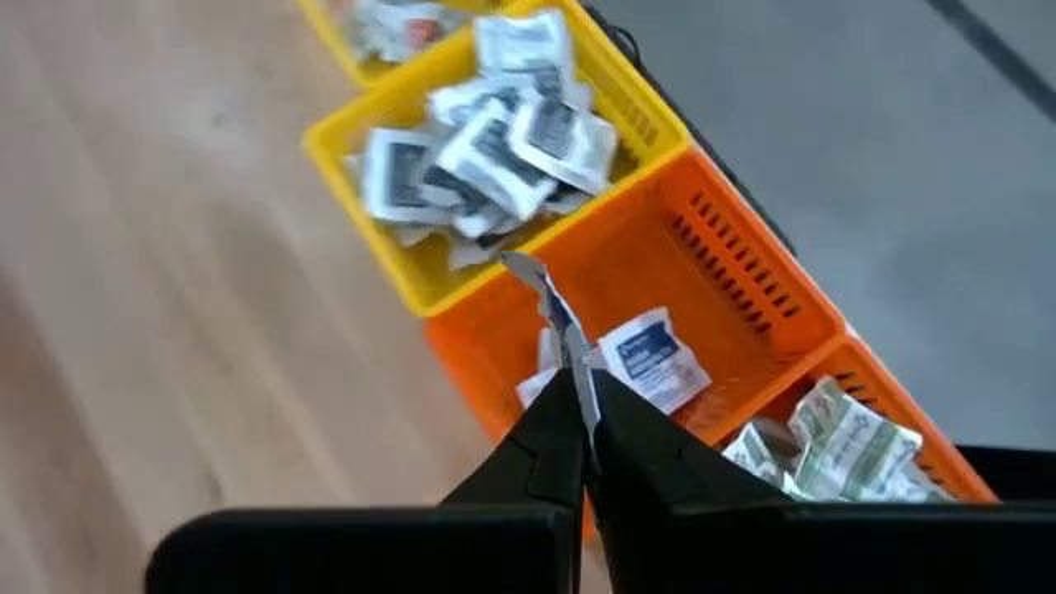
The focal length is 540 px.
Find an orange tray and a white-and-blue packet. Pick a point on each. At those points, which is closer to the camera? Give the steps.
Orange tray: at (905, 406), depth ≈ 22.4 cm
White-and-blue packet: at (645, 357), depth ≈ 26.8 cm
Depths: 22.4 < 26.8
Answer: orange tray
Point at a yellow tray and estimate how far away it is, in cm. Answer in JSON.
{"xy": [647, 113], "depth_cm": 26.3}
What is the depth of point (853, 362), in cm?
23.1
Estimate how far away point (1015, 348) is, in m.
1.111
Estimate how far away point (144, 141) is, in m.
0.317
